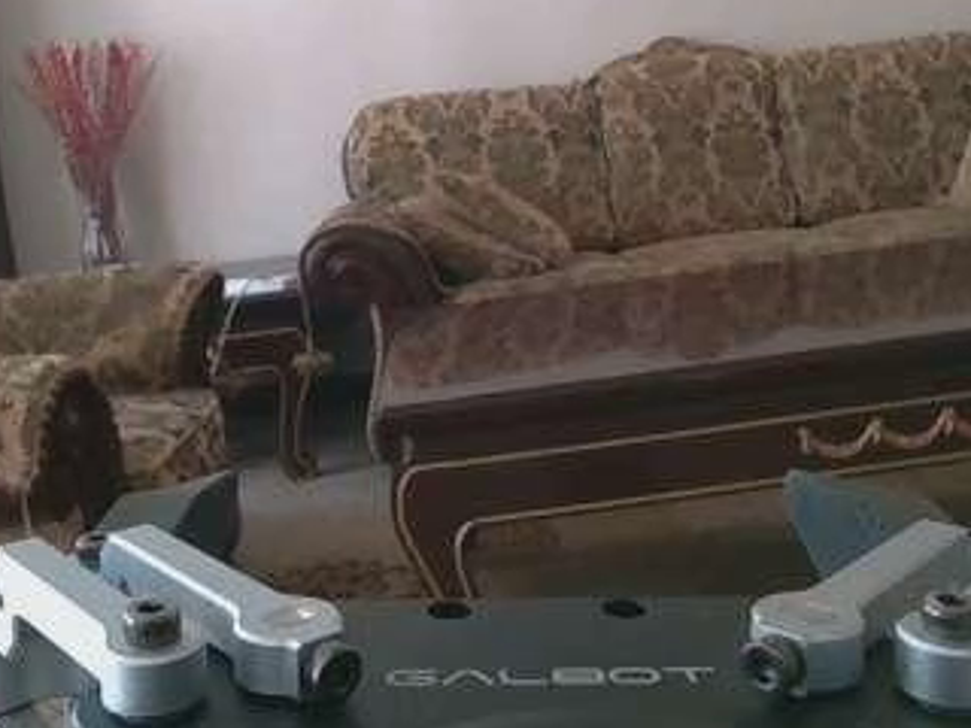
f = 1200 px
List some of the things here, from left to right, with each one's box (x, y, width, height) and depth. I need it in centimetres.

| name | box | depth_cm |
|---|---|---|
| red dried flower bouquet | [24, 39, 131, 228] | 371.1 |
| glass vase | [82, 185, 45, 85] | 363.7 |
| wooden side table | [212, 258, 113, 221] | 306.6 |
| beige throw pillow | [391, 170, 182, 112] | 307.8 |

